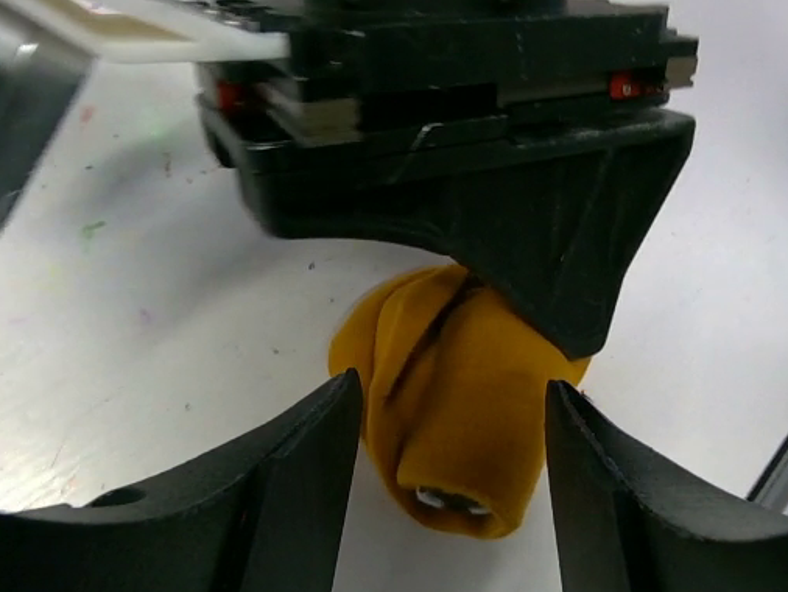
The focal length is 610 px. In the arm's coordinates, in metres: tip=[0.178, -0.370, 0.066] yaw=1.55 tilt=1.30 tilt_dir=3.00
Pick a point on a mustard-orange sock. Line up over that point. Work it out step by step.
Mustard-orange sock: at (449, 399)
Going straight down, the gripper lands at: (419, 412)
Offset right in the picture ≈ 0.007 m
Offset up in the picture ≈ 0.003 m
Picture right, in the arm's axes = (cos(yaw), sin(yaw)) = (cos(1.55), sin(1.55)) = (0.021, 1.000)
Picture up, in the arm's axes = (-sin(yaw), cos(yaw)) = (-1.000, 0.021)
Move = offset right * picture right + offset up * picture up = 0.007 * (0.021, 1.000) + 0.003 * (-1.000, 0.021) = (-0.003, 0.007) m
Goal = tip + move = (0.178, -0.370) + (-0.003, 0.007) = (0.175, -0.363) m
Distance to move = sqrt((-0.003)^2 + 0.007^2) = 0.008 m
Lined up before moving (within 0.02 m)? 0.008 < 0.02, so yes
